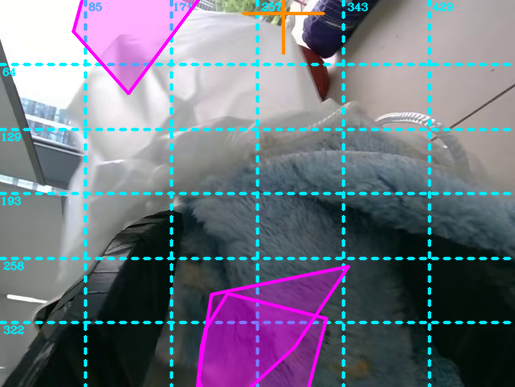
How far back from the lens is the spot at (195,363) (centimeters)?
About 9.2 centimetres.
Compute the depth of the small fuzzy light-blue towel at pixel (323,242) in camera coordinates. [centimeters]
About 7.8 centimetres.
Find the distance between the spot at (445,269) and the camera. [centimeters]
About 6.9 centimetres.
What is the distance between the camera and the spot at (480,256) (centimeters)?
About 6.4 centimetres.
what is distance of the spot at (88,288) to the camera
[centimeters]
About 6.1 centimetres.
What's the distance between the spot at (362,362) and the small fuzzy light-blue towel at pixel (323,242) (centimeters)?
About 3.0 centimetres.
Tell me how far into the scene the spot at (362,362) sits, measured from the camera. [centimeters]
About 7.5 centimetres.
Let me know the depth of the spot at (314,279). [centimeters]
About 7.6 centimetres.
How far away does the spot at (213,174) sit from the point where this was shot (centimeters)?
About 9.3 centimetres.
